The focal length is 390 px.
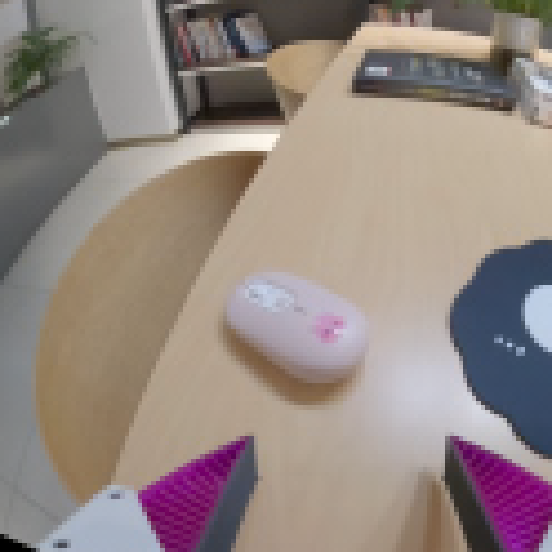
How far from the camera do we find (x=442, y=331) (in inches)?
9.59

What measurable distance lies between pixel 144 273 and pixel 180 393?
0.829 feet

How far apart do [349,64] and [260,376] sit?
24.78 inches

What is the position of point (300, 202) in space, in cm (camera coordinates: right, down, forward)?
(2.2, -6.9, 36.2)

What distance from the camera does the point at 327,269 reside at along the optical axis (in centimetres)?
30.0

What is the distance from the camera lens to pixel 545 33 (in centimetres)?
143.6

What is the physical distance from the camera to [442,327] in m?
0.25

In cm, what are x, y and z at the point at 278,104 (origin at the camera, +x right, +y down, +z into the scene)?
(-1.9, -108.6, 231.5)

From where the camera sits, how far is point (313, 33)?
1.91 m

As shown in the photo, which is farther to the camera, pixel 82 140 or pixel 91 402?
pixel 82 140

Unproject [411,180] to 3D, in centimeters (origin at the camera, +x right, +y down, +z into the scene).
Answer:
(13.3, -9.8, 36.5)

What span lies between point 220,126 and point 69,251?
3.793 feet

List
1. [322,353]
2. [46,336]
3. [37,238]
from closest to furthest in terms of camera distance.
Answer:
[322,353], [46,336], [37,238]

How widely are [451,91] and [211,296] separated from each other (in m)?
0.45

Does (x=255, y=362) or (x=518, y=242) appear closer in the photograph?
(x=255, y=362)

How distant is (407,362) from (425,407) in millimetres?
33

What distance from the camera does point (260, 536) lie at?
176 millimetres

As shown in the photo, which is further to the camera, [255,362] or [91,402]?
[91,402]

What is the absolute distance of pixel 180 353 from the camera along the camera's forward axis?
268 millimetres

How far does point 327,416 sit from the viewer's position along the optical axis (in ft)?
0.72

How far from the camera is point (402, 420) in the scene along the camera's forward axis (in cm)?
20.8

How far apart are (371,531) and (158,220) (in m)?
0.42

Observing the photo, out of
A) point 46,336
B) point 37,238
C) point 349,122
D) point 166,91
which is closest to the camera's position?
point 46,336
